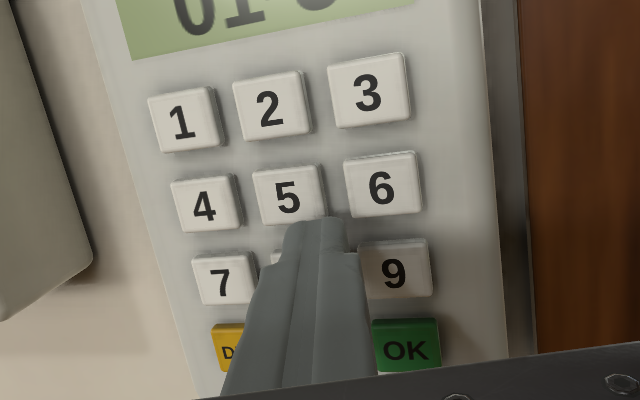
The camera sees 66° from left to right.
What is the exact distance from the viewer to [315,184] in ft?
0.634

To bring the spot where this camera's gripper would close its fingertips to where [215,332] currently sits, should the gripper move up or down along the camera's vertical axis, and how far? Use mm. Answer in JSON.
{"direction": "down", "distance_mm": 43}

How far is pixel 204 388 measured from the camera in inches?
9.89

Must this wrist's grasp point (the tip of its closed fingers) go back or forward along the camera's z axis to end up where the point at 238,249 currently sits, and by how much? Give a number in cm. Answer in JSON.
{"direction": "forward", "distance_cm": 3.5}

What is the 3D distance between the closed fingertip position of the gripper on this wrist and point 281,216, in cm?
2.5

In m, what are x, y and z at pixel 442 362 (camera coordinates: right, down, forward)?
(0.053, 0.071, 0.214)

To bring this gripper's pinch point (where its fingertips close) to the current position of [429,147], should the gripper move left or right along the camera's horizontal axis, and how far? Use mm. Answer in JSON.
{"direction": "right", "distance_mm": 41}

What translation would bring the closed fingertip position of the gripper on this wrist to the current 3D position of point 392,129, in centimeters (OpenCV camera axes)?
(2.8, -4.5, 0.2)

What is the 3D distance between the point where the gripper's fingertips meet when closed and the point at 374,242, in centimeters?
2.7

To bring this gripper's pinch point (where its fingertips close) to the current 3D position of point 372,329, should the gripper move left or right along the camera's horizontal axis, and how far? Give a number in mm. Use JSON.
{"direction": "right", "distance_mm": 22}

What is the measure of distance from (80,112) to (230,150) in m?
0.122

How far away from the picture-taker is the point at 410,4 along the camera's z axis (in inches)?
6.75

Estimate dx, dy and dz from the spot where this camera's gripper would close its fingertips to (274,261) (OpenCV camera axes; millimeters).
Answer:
(-19, 8, 24)

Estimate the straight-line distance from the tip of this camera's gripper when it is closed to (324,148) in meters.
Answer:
0.040

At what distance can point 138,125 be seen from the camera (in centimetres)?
21.2

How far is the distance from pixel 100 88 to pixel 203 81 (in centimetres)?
10.0

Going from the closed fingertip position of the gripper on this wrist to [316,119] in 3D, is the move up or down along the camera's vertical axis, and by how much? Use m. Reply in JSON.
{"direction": "up", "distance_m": 0.050}

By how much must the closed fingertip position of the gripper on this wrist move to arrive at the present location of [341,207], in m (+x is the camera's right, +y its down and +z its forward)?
(0.009, -0.015, 0.017)

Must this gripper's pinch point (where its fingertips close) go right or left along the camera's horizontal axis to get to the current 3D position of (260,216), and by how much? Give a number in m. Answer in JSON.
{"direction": "left", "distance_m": 0.026}

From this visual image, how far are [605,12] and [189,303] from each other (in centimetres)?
21.5
